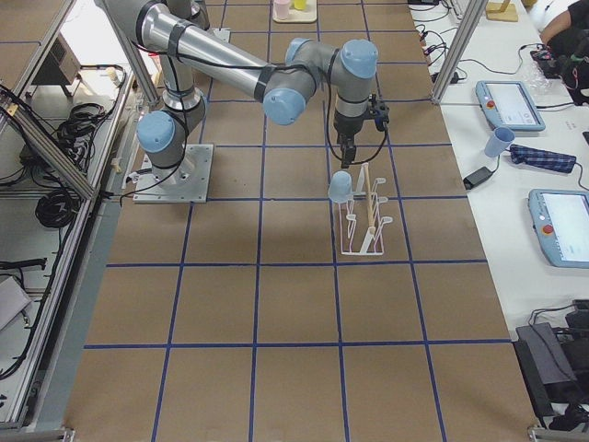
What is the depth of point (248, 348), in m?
0.942
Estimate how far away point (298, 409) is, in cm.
86.8
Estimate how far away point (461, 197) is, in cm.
118.2
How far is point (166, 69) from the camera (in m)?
0.941
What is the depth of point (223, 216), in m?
1.150
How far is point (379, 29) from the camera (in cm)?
168.4
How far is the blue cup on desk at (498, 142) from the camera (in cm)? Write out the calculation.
Edge pixels: (486, 153), (509, 130)
Physical size ≈ 12.0 cm
Size in the image = √((509 - 486)² + (153 - 130)²) = 33 px
Focal length ≈ 340 px
Depth = focal length × physical size / size in the image = 340 × 12.0 / 33 = 123.6 cm
